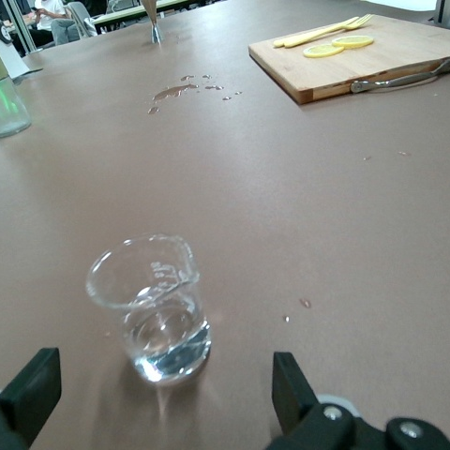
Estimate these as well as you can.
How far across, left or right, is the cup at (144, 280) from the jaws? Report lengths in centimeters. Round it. left 2 centimeters
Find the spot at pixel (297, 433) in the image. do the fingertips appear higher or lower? higher
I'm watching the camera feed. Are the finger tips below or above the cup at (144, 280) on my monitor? below
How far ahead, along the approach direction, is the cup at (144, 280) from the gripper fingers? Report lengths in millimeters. 79 millimeters
